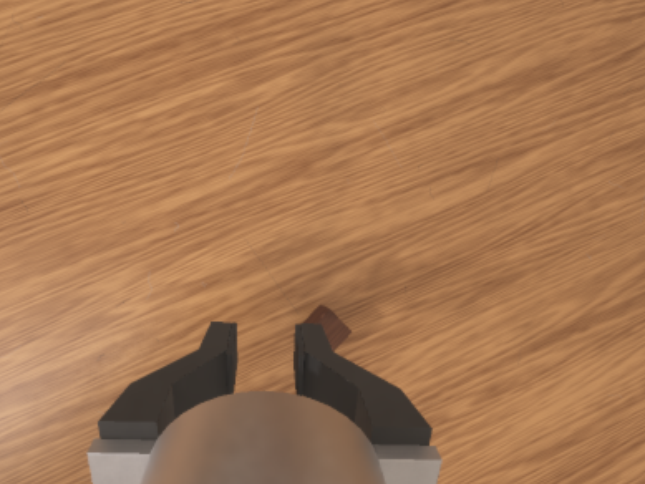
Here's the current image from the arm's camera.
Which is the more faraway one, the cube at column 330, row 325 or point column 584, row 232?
point column 584, row 232

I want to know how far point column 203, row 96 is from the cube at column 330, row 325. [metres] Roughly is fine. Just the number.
0.15

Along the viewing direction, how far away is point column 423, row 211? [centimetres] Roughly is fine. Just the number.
27

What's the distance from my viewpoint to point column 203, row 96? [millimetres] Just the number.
236

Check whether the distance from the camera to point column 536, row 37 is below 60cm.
yes

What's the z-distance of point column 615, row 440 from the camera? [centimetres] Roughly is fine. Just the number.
31

